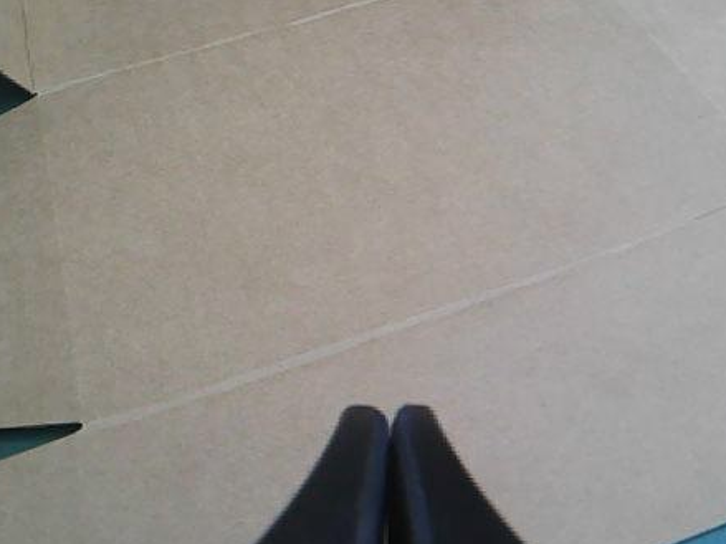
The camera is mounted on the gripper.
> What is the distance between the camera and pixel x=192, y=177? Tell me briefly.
The distance between the lens and pixel x=192, y=177 is 34.8 centimeters.
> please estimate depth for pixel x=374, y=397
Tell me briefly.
The camera is separated from pixel x=374, y=397 by 28.1 centimeters.
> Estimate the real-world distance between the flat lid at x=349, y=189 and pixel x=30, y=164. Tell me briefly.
The flat lid at x=349, y=189 and pixel x=30, y=164 are 14.3 centimeters apart.
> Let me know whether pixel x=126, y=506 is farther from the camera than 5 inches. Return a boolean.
True
